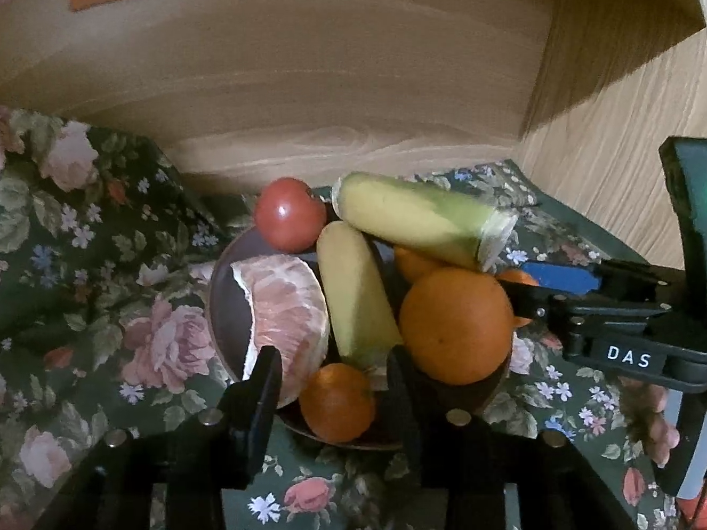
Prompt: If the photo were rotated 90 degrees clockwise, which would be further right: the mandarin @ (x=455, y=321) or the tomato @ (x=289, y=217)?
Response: the tomato

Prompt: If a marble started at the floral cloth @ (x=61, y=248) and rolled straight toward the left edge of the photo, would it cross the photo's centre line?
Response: no

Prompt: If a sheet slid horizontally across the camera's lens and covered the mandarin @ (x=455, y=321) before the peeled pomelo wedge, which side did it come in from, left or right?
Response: right

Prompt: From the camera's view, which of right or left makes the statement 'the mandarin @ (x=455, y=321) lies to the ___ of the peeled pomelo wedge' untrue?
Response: left

